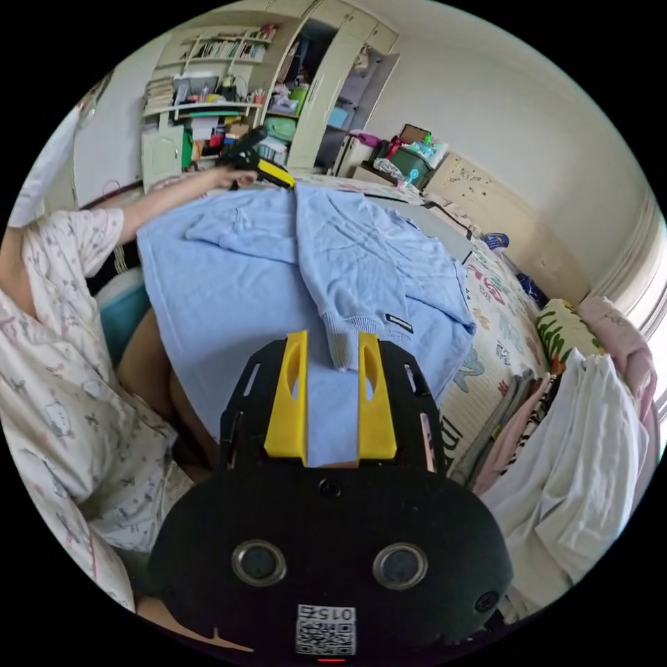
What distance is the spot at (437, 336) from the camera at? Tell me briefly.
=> From the lens, the spot at (437, 336) is about 37.9 cm away.
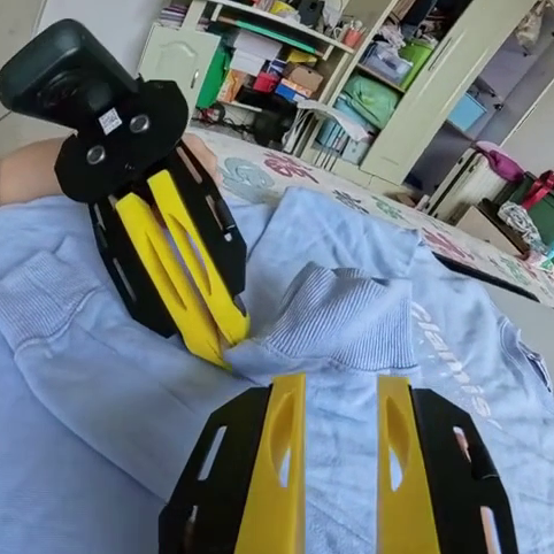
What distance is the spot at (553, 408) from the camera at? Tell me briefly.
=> From the lens, the spot at (553, 408) is about 38.5 cm away.
